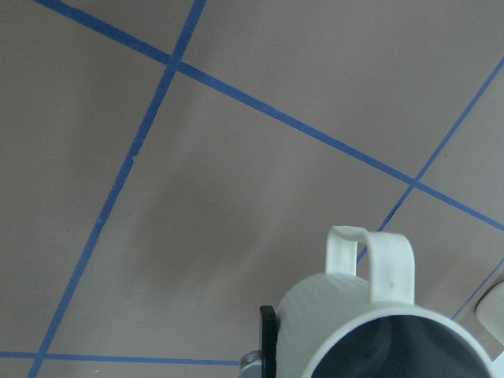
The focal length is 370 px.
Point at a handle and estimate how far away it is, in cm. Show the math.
Location: (389, 250)
Endpoints: (369, 298), (372, 232)
Apparent size = √((372 − 369)² + (298 − 232)²) = 66 px
Actual size ≈ 3.1 cm
Depth = focal length × actual size / apparent size = 370 × 3.1 / 66 = 17.4 cm
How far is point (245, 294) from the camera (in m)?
0.53
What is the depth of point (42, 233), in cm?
37.5
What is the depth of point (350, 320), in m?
0.16
